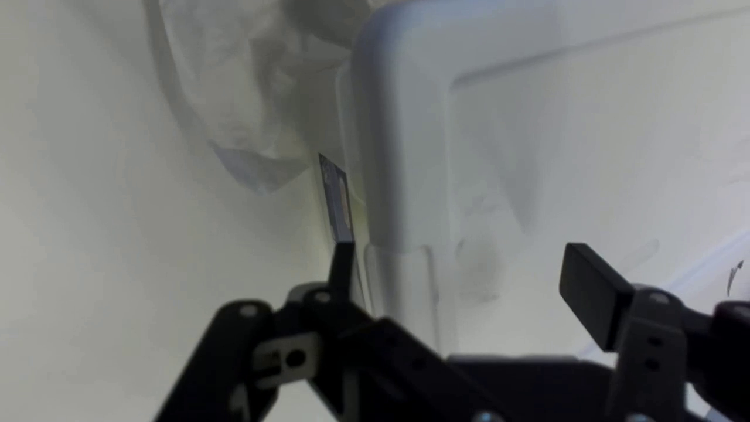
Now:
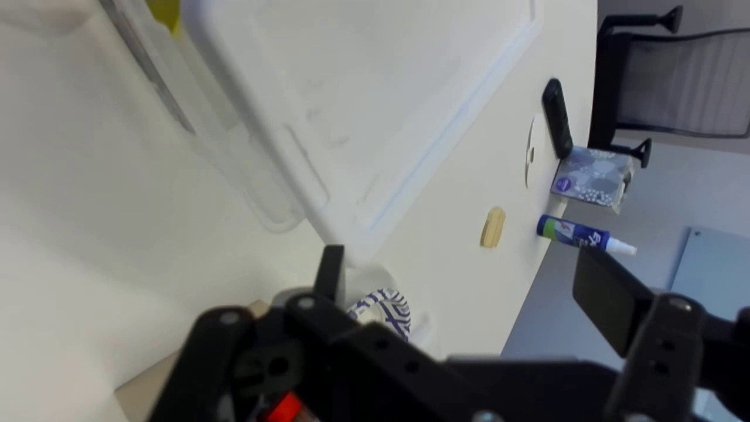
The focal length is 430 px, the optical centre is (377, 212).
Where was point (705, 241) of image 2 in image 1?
out of view
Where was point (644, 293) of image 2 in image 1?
on the gripper
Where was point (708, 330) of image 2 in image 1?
on the gripper
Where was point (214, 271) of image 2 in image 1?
hidden
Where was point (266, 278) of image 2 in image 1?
hidden
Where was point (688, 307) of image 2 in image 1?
on the gripper
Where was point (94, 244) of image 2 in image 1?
hidden
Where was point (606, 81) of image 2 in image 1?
out of view
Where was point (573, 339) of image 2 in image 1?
out of view
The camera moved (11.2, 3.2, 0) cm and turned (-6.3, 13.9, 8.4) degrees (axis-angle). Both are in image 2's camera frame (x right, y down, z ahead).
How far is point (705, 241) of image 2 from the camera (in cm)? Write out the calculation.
Match in image 1: out of view, so can't triangulate
Estimated depth ≈ 279.7 cm
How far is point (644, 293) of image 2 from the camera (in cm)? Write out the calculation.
Match in image 1: it moves with the camera, so can't triangulate
Estimated depth ≈ 12.7 cm
